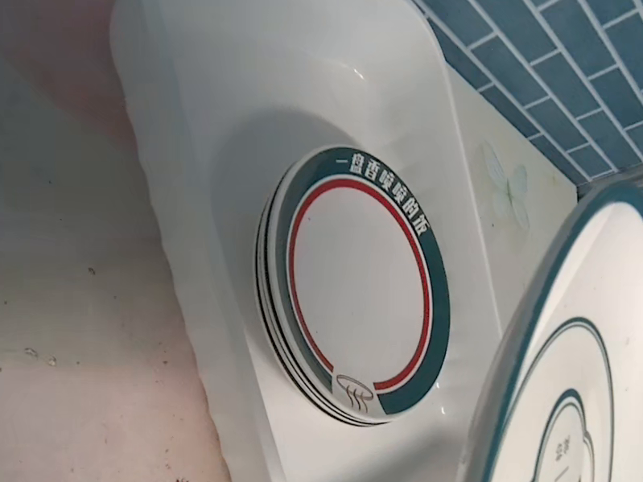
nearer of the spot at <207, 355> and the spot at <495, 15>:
the spot at <207, 355>
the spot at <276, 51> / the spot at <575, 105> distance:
43.6 cm
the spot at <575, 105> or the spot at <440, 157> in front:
the spot at <440, 157>
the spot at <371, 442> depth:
39.2 cm
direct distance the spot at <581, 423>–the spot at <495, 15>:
51.1 cm
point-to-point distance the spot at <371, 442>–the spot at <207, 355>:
16.1 cm
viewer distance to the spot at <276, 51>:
42.0 cm
